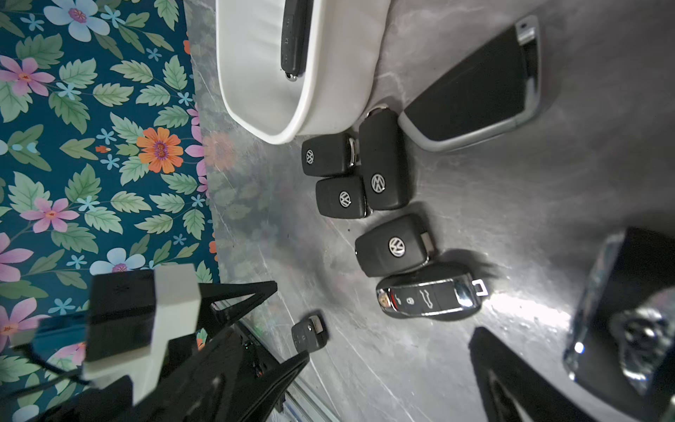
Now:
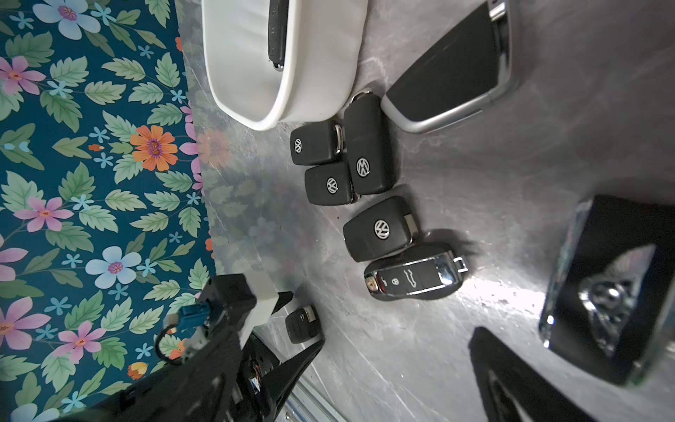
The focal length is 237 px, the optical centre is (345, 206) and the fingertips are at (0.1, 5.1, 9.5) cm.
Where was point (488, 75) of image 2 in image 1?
[514, 99]
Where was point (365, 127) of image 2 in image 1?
[381, 143]
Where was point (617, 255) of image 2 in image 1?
[652, 292]
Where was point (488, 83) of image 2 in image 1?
[514, 107]
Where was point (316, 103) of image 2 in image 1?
[331, 117]
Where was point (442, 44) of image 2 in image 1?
[466, 65]
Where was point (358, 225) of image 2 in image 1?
[371, 241]
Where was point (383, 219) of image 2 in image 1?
[398, 237]
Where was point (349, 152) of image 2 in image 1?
[363, 166]
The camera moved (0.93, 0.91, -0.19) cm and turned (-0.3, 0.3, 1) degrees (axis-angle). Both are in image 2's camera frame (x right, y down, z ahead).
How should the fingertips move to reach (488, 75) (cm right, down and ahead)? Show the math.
Same point in image 1: (514, 99)
Lens distortion: small
Corrected for the turn = (514, 99) rotated by (0.3, -0.3, -1) degrees = (511, 95)
Disparity in x = 511 − 488 = 23 px
Pixels from centre = 511 − 345 = 166 px
Depth = (focal length × move right − pixels from centre × move ahead) / disparity = (237 × 0.93 − 166 × (-0.19)) / 23 = (220.41 − (-31.54)) / 23 = 251.95 / 23 = 11.0 cm
Right of the camera ≈ 6.6 cm
Down from the camera ≈ -5.7 cm
Offset = (right, down, depth) − fingertips = (6.6, -5.7, 11.0) − (0.1, 5.1, 9.5) = (6.5, -10.8, 1.5) cm
Would closing now pinch that exact spot? no
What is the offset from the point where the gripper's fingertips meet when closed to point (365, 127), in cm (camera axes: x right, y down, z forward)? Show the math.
Same point in image 1: (381, 143)
Lens distortion: small
Corrected for the turn = (381, 143) rotated by (0.3, -0.3, -1) degrees = (379, 141)
Disparity in x = 379 − 365 = 14 px
Pixels from centre = 379 − 345 = 34 px
Depth = (focal length × move right − pixels from centre × move ahead) / disparity = (237 × 0.93 − 34 × (-0.19)) / 14 = (220.41 − (-6.46)) / 14 = 226.87 / 14 = 16.2 cm
Right of the camera ≈ 1.3 cm
Down from the camera ≈ -5.0 cm
Offset = (right, down, depth) − fingertips = (1.3, -5.0, 16.2) − (0.1, 5.1, 9.5) = (1.2, -10.1, 6.7) cm
Would closing now pinch that exact spot? no
